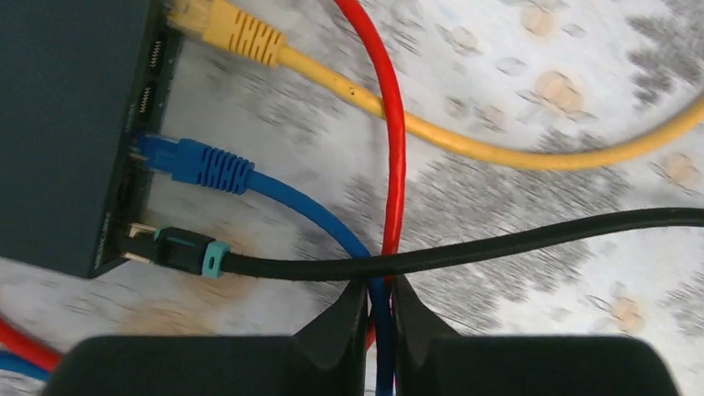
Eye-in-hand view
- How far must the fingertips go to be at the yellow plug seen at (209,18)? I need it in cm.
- Approximately 10.0 cm
